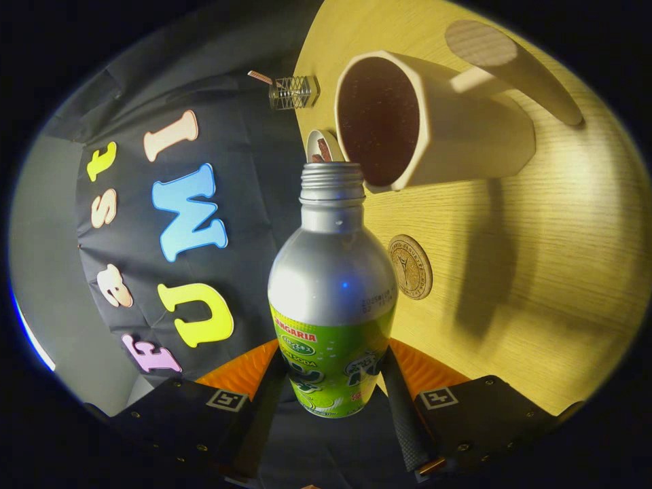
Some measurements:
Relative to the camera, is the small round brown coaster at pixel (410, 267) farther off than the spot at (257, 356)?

Yes

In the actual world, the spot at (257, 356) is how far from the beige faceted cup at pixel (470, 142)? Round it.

About 7 inches

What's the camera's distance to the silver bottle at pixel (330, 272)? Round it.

About 3 inches

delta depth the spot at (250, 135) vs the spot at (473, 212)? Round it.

About 20 inches

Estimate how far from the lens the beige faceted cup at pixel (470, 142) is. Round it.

About 3 inches

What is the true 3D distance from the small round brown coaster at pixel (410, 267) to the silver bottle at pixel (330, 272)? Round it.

About 9 inches

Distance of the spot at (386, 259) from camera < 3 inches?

No

